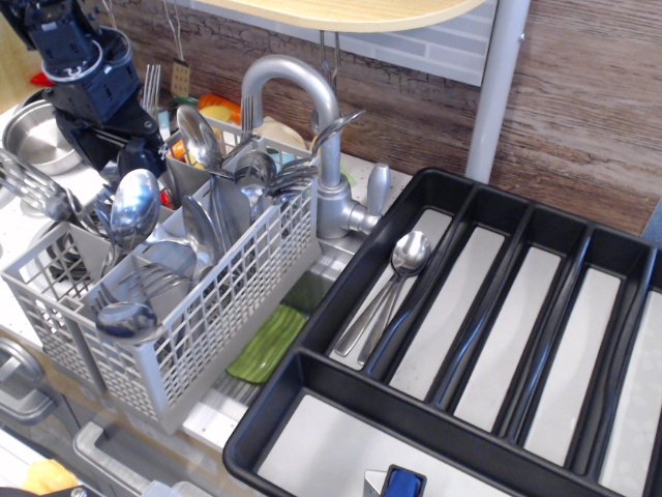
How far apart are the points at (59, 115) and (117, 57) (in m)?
0.076
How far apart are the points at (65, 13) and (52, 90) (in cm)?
9.7
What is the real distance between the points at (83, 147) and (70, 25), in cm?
12.1
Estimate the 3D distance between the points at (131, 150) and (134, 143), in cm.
0.6
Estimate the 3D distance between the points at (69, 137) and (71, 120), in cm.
1.4
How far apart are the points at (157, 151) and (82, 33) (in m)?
0.091
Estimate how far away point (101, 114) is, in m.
0.437
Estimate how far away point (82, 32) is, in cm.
39.9
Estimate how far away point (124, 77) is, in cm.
44.4
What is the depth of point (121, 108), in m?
0.450
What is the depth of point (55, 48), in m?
0.393
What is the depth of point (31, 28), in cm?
37.9
